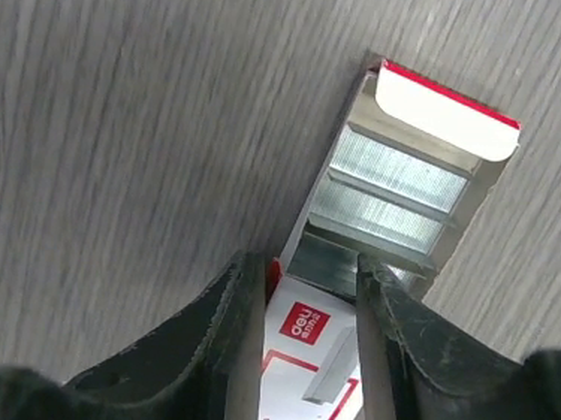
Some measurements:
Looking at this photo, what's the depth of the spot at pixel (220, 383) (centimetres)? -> 7.6 cm
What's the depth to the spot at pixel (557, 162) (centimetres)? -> 14.8 cm
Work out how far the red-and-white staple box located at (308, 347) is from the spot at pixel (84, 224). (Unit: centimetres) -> 6.5 cm
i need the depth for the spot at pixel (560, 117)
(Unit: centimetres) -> 14.3 cm
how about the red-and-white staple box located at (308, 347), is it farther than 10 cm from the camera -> yep
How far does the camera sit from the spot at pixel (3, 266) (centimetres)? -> 15.2 cm
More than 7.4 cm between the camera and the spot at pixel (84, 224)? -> yep
